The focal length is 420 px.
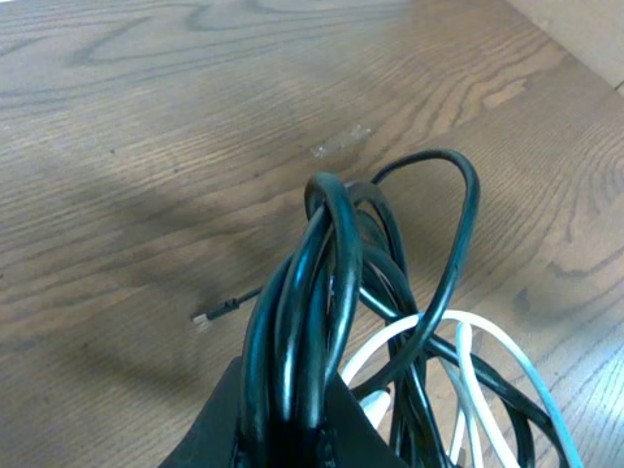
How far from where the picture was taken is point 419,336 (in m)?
0.132

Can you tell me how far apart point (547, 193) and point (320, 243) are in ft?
1.650

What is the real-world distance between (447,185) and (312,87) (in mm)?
185

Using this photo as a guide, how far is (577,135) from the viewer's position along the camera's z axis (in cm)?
59.6

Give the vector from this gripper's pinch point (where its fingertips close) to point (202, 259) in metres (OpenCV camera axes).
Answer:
(-0.081, -0.014, 0.236)

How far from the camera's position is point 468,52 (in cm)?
62.6

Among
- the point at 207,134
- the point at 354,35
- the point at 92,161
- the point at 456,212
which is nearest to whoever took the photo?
the point at 92,161

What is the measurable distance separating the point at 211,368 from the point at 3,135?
25.9 centimetres

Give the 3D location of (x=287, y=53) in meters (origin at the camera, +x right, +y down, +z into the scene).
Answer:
(-0.029, -0.214, 0.500)

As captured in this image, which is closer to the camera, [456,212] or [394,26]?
[456,212]

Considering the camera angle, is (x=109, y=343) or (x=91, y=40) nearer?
(x=109, y=343)

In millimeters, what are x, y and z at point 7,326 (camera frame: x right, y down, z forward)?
(-201, 61, 263)

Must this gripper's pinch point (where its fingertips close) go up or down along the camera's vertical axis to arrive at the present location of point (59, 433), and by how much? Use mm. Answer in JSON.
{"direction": "down", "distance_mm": 87}

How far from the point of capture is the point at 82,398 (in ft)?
0.843

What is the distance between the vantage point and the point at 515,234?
0.457 m

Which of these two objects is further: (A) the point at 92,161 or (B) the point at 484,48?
(B) the point at 484,48

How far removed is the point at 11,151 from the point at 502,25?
727 mm

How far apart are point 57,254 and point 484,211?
0.406 meters

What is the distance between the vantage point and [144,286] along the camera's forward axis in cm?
30.6

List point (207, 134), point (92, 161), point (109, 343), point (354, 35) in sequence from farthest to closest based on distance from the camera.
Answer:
1. point (354, 35)
2. point (207, 134)
3. point (92, 161)
4. point (109, 343)

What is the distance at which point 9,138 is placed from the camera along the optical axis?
1.088 feet

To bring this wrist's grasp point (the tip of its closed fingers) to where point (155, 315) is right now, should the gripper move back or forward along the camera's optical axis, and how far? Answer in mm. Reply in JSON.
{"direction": "forward", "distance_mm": 203}

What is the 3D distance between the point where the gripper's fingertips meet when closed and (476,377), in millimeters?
80

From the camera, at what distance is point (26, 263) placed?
28.7 centimetres

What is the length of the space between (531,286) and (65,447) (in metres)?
0.413

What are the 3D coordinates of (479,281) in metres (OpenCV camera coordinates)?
(0.157, 0.045, 0.408)

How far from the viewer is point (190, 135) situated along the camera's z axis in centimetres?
39.1
